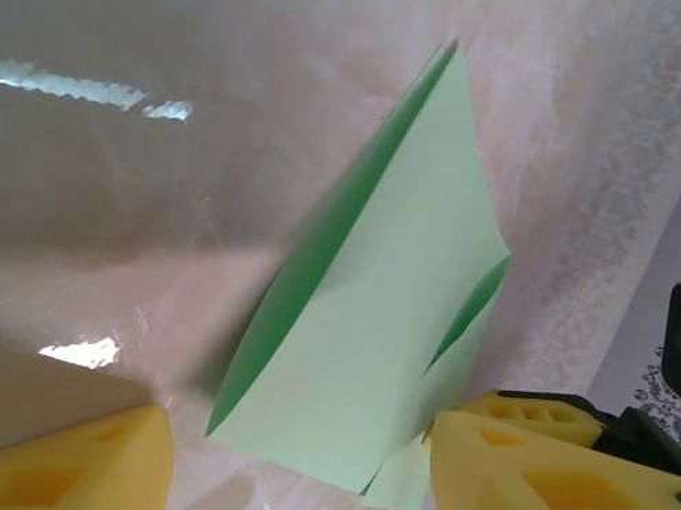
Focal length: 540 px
Q: What's the depth of the point at <574, 385> in this frame (mm)? Roughly is fine. Answer in a sentence.
A: The point at <574, 385> has a depth from the camera of 512 millimeters.
Q: Need depth of the point at <584, 220> from the camera. In mm, please. Roughly is fine. Answer in a sentence.
A: The camera sees the point at <584, 220> at a depth of 283 millimeters.
Q: What distance separates the point at <390, 317> from the camera (mm)? Roughly is fine. Answer in a sentence.
A: By my estimate, the point at <390, 317> is 146 millimeters from the camera.
Q: Please compute the straight-line distance between the point at <25, 390> and the point at <584, 220>. In mm, please. Roughly is fine. Reply in plain English.
A: Straight-line distance, the point at <25, 390> to the point at <584, 220>: 273 millimeters.
Q: Range to the point at <209, 40> (mm)? Roughly is fine. Answer in a sentence.
A: Relative to the camera, the point at <209, 40> sits at a depth of 71 millimeters.
Q: Give me the range from the camera to the point at <349, 498>. In mm, please. Roughly is fine. Answer in a sentence.
A: The point at <349, 498> appears at a camera distance of 182 millimeters.
Q: Estimate the distance between the camera and the point at <25, 390>. In mm, please. Roughly is fine. Answer in a sentence.
A: The camera sees the point at <25, 390> at a depth of 70 millimeters.
Q: Tell me the distance between the point at <529, 399> and the point at <574, 385>. In mm, please. Roughly is fine. Answer in a sentence.
A: The point at <574, 385> lies at a distance from the point at <529, 399> of about 343 millimeters.
